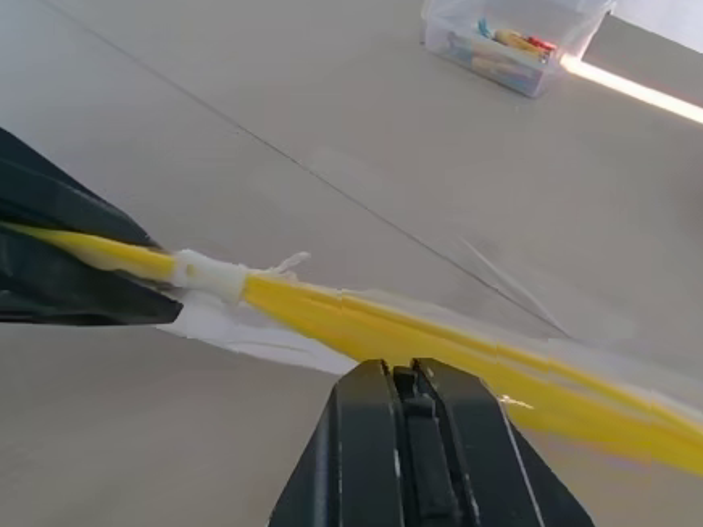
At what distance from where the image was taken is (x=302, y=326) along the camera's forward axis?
0.412ft

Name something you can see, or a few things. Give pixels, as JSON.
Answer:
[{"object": "strip", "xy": [552, 379]}]

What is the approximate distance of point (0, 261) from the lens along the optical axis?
107 mm

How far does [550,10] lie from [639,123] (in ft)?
0.379

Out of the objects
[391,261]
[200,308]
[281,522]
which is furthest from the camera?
[391,261]

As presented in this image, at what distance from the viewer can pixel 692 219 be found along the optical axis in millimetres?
354

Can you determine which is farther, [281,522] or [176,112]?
[176,112]

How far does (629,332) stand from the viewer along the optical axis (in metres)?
0.275

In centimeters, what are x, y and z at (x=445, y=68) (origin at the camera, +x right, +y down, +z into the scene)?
(6.2, -13.0, 43.9)

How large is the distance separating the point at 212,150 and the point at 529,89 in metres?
0.220

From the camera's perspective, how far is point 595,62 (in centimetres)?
49.1

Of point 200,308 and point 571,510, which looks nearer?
point 571,510

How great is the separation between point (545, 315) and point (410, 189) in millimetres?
94

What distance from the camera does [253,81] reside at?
0.377 meters

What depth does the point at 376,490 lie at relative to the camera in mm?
62

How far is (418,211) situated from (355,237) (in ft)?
0.130

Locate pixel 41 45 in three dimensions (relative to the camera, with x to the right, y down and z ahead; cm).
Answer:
(-17.8, -12.4, 36.6)

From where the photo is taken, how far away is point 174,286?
0.128 m
